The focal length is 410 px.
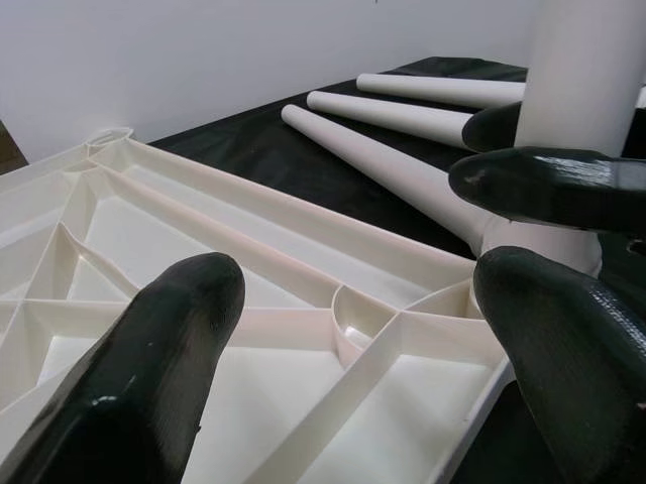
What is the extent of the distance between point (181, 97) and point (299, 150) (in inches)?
6.83

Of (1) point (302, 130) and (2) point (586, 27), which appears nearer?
(2) point (586, 27)

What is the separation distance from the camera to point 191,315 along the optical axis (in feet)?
0.24

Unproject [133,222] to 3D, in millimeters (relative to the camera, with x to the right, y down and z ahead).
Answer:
(-159, -15, 336)

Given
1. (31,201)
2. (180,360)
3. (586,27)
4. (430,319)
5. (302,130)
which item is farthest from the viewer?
(302,130)

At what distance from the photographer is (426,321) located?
6.97 inches

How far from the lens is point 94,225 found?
0.34m

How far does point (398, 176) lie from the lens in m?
0.30

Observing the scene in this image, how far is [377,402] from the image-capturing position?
0.534 feet

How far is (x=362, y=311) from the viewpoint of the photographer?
0.658 ft

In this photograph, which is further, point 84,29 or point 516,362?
point 84,29

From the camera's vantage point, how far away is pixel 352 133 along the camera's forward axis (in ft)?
1.25

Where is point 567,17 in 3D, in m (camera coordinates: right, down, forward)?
(0.080, -0.074, 0.136)

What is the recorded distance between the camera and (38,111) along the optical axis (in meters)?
0.42

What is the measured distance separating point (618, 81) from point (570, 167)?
3.9 cm

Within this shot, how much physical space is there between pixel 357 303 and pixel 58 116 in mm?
405

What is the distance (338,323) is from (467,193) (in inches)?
3.44

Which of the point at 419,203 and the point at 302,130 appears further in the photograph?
the point at 302,130

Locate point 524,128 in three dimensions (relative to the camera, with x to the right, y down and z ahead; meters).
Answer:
(0.072, -0.041, 0.150)

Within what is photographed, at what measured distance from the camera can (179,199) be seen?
343 millimetres

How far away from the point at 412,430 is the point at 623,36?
0.15 m

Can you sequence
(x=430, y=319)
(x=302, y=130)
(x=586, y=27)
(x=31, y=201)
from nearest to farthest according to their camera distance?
(x=586, y=27) < (x=430, y=319) < (x=31, y=201) < (x=302, y=130)

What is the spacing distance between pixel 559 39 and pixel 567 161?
45mm
